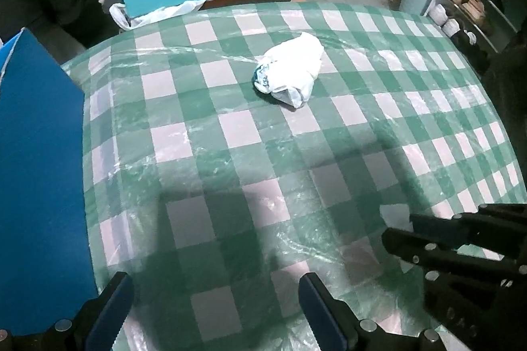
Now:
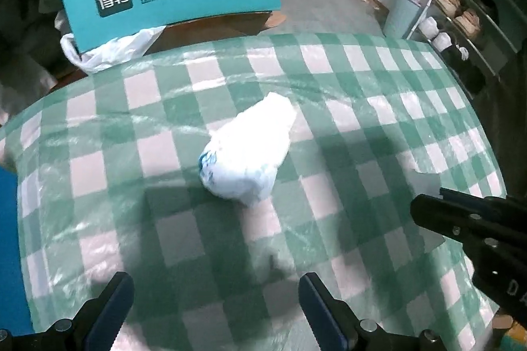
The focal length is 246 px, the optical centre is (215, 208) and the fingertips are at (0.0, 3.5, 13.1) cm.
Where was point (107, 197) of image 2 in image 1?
[176, 99]
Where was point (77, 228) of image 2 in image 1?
[149, 119]
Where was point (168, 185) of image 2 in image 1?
[228, 92]
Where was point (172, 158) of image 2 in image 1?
[229, 76]
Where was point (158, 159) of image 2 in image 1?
[218, 76]
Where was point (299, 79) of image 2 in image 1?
[323, 32]
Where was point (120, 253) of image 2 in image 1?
[189, 138]
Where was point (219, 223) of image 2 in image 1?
[270, 120]
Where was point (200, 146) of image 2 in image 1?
[252, 68]
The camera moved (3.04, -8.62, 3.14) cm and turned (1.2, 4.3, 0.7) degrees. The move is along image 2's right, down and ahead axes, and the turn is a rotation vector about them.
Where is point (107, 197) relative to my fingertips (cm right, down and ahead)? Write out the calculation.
Match in image 1: (176, 99)
Lens distortion: too large to triangulate
Depth by eye ≈ 17.5 cm
Right of the camera ≈ -8.2 cm
Down from the camera ≈ -0.8 cm
Offset = (right, down, depth) - fingertips = (-8.2, -0.8, 17.5) - (0.0, 3.5, 13.1) = (-8.2, -4.3, 4.4) cm
Between the fingers? no
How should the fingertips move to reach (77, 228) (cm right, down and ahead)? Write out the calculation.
Match in image 1: (149, 119)
Lens distortion: too large to triangulate
Depth by eye ≈ 16.5 cm
Right of the camera ≈ -10.4 cm
Down from the camera ≈ 1.5 cm
Offset = (right, down, depth) - fingertips = (-10.4, 1.5, 16.5) - (0.0, 3.5, 13.1) = (-10.4, -2.0, 3.4) cm
Between the fingers? no
